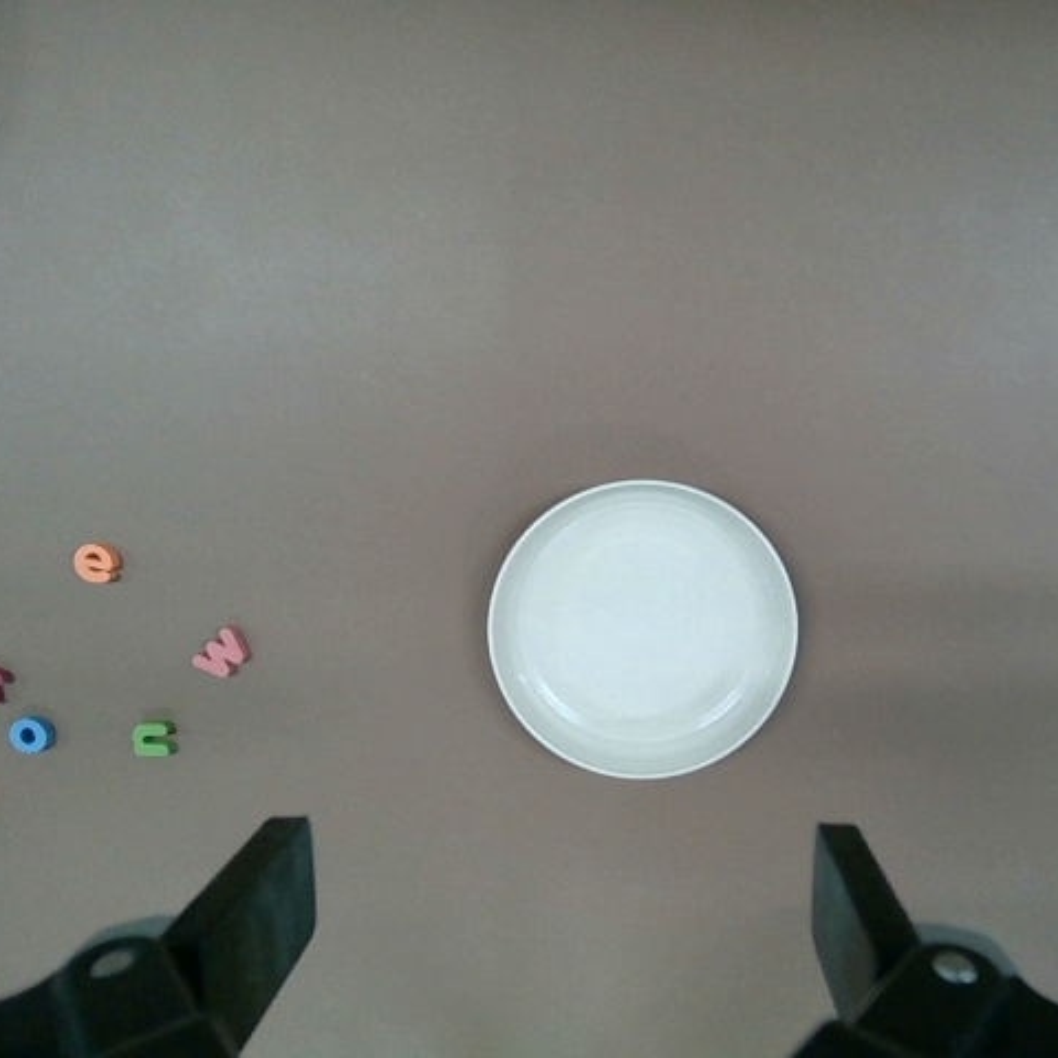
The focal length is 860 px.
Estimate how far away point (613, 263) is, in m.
0.534
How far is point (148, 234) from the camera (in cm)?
53.1
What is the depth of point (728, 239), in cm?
53.1
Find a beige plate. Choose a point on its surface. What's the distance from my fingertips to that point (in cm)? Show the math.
Where the fingertips would meet: at (570, 843), depth ~ 16.4 cm
Beige plate: at (640, 627), depth ~ 56.7 cm
Forward = object depth - fingertip depth = 56.7 - 16.4 = 40.3 cm
Right of the fingertips ~ 2.0 cm
Down from the fingertips ~ 0.3 cm
Straight-line distance = sqrt(forward**2 + right**2 + down**2) = sqrt(40.3**2 + 2.0**2 + 0.3**2) = 40.4 cm
